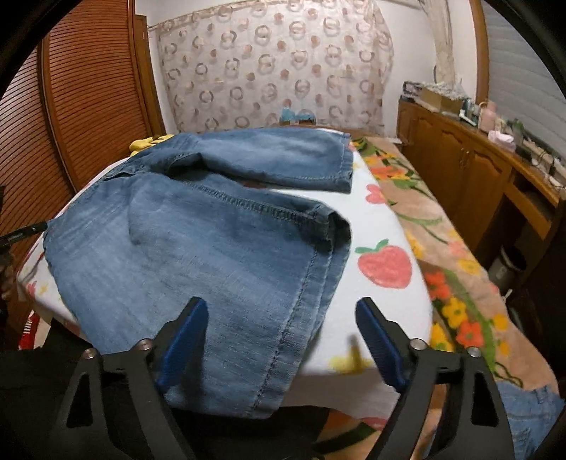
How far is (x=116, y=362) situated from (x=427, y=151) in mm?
1851

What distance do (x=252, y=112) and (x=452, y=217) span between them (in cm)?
185.8

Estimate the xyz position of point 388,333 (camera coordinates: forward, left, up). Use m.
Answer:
(0.080, -0.044, -0.037)

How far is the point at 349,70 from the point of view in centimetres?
142.3

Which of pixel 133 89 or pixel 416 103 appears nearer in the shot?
pixel 133 89

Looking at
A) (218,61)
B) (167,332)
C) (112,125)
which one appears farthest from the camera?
(218,61)

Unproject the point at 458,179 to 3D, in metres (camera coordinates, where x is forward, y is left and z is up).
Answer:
(1.004, -1.074, 0.387)

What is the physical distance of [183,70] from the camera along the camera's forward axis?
4.742ft

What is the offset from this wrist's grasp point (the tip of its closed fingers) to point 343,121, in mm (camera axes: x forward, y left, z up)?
(1646, -556, 1152)

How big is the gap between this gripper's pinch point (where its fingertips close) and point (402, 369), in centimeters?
8.0

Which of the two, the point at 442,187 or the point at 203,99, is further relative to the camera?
the point at 203,99

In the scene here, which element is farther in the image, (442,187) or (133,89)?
(442,187)

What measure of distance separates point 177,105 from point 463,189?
248.2 cm

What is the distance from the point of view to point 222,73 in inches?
59.52

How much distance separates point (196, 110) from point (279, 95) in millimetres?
817

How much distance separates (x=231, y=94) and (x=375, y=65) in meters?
1.321

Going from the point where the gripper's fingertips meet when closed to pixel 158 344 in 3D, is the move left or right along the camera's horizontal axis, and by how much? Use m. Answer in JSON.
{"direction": "left", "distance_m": 0.049}

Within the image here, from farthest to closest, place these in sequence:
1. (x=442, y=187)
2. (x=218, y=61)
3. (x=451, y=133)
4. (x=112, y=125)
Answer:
(x=218, y=61)
(x=442, y=187)
(x=451, y=133)
(x=112, y=125)

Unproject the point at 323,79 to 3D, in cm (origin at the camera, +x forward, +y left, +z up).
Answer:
(153.3, -35.6, 142.2)

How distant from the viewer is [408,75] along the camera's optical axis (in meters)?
1.332

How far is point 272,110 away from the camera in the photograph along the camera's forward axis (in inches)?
70.93

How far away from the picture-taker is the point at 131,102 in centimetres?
85.4

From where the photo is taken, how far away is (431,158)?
127.4 centimetres

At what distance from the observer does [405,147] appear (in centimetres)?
165.8

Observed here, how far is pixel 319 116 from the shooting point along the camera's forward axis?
1.797 m

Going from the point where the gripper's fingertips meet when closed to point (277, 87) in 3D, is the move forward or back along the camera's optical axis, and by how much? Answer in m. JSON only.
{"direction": "forward", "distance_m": 1.496}

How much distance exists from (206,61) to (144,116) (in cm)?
96.1
